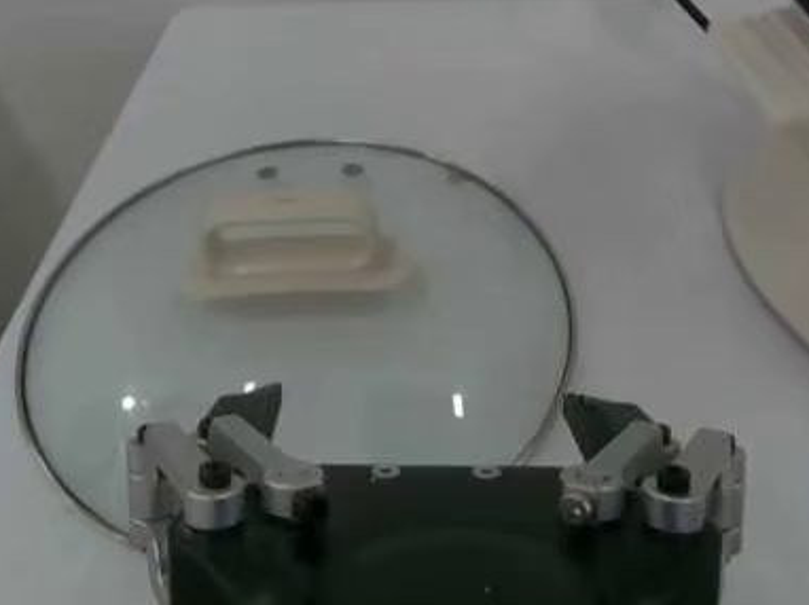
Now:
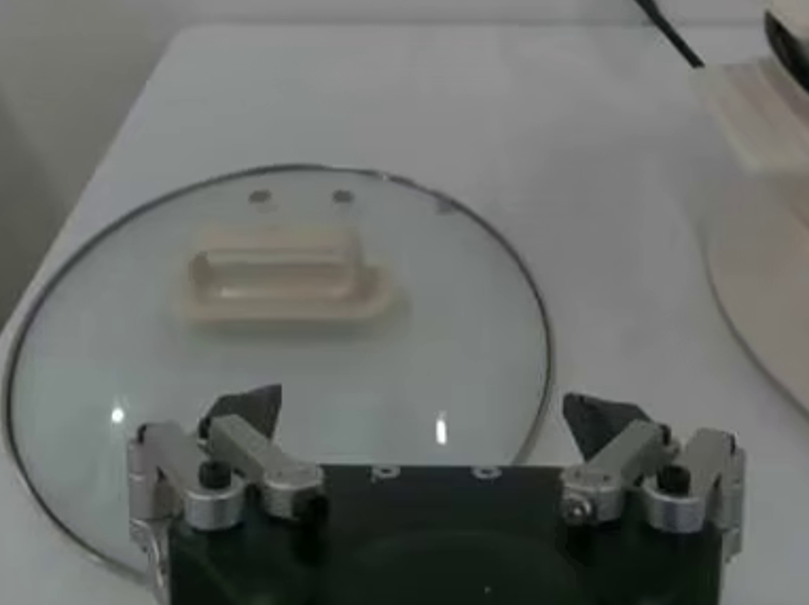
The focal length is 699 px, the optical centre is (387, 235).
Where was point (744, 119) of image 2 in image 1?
[766, 69]
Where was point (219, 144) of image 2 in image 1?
[222, 124]
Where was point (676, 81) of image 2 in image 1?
[687, 46]
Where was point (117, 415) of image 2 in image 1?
[128, 403]
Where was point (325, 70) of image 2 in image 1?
[326, 48]
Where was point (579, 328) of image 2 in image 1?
[598, 294]
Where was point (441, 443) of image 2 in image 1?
[458, 416]
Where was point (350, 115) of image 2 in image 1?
[354, 91]
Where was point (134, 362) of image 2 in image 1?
[148, 343]
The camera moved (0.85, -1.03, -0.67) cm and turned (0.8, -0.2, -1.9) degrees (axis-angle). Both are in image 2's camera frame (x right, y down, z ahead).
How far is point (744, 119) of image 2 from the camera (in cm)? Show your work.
Same point in image 1: (766, 69)
Lens distortion: small
Without the rotation = (766, 69) rotated by (-0.8, 0.2, 1.9) degrees = (773, 92)
Disparity in x = 773 − 744 = 29 px
Pixels from centre = 773 − 387 = 386 px
Depth = (focal length × move right − pixels from centre × move ahead) ÷ disparity = (699 × 0.85 − 386 × (-0.67)) ÷ 29 = (594.15 − (-258.62)) ÷ 29 = 852.77 ÷ 29 = 29.4 cm
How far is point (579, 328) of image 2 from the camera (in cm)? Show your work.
Same point in image 1: (598, 294)
Lens distortion: small
Without the rotation = (598, 294) rotated by (-0.8, 0.2, 1.9) degrees = (599, 311)
Disparity in x = 599 − 579 = 20 px
Pixels from centre = 599 − 387 = 212 px
Depth = (focal length × move right − pixels from centre × move ahead) ÷ disparity = (699 × 0.85 − 212 × (-0.67)) ÷ 20 = (594.15 − (-142.04)) ÷ 20 = 736.19 ÷ 20 = 36.8 cm
